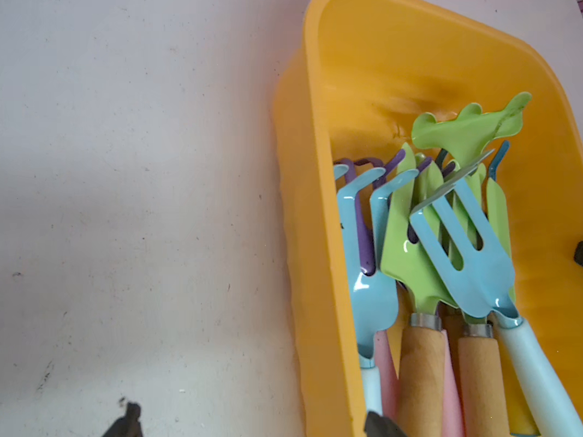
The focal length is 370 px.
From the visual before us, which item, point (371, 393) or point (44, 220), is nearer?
point (44, 220)

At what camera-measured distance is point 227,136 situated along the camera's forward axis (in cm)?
22.3

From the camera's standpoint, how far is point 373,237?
23.0 centimetres

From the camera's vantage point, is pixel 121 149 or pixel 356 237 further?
pixel 356 237

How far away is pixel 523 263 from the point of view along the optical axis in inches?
12.94

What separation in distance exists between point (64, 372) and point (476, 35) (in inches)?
12.65

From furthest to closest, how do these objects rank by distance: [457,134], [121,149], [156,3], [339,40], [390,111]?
1. [390,111]
2. [457,134]
3. [339,40]
4. [156,3]
5. [121,149]

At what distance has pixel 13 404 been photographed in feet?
0.451

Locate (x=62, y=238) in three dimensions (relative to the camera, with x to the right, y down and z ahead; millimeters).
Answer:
(-109, 9, 162)

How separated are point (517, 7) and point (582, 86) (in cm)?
15.4

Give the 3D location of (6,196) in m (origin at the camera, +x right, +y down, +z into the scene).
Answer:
(-0.130, -0.009, 0.153)

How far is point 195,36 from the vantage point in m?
0.229

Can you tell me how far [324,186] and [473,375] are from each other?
0.151 meters

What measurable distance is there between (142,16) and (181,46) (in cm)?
2.7

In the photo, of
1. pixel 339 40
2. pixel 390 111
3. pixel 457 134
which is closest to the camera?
pixel 339 40

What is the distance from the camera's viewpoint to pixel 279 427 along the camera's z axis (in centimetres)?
19.8

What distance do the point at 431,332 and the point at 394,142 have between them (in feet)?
0.459

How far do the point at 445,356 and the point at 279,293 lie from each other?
0.346 feet

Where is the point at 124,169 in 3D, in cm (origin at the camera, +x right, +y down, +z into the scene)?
(-8.8, -2.4, 18.5)

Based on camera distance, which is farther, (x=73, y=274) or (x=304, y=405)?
(x=304, y=405)

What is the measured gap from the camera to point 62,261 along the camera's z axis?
0.159 meters

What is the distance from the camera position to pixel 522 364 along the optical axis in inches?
9.34

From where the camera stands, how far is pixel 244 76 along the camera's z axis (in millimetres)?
242
